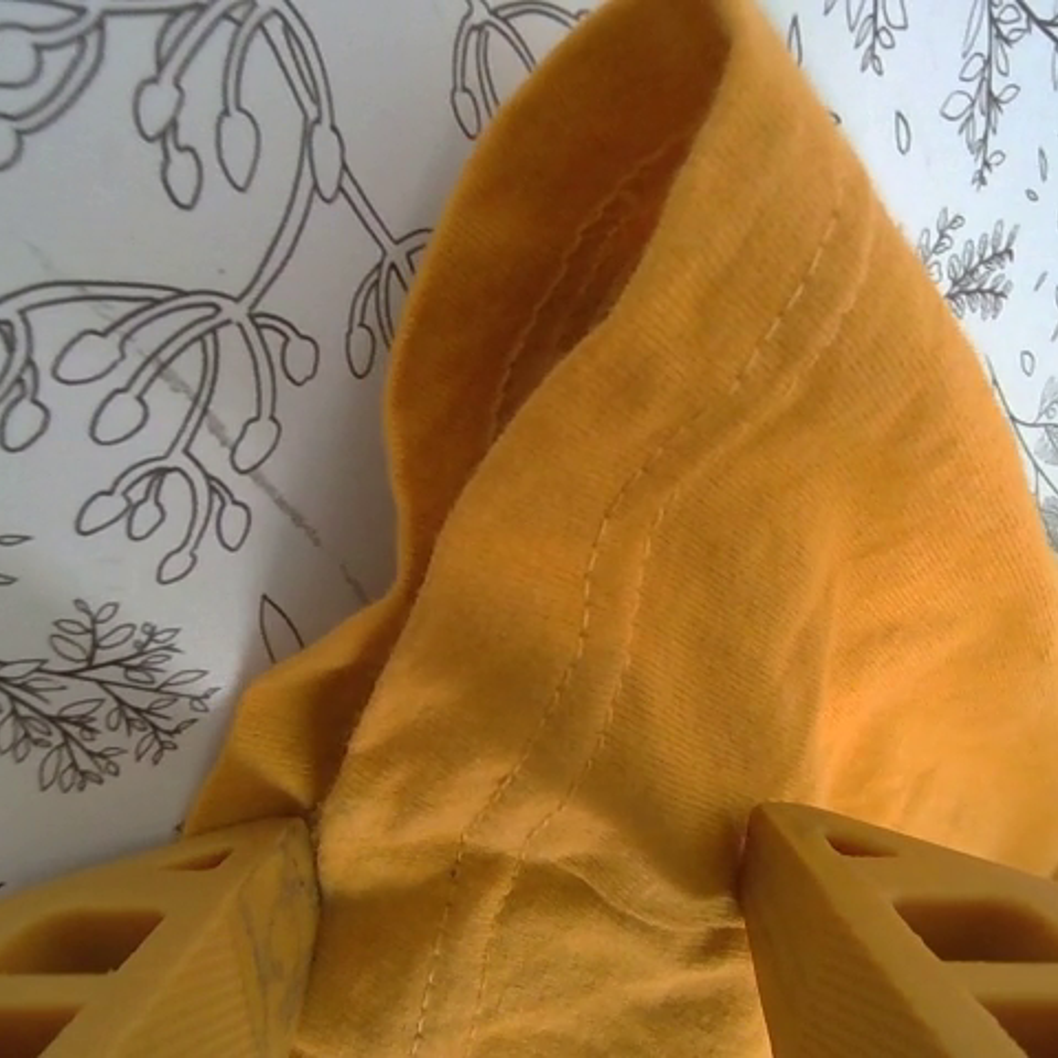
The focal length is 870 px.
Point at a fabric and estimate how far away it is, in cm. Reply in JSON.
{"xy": [728, 563], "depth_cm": 8.9}
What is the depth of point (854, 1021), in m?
0.066
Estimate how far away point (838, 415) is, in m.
0.087
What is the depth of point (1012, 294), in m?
0.140
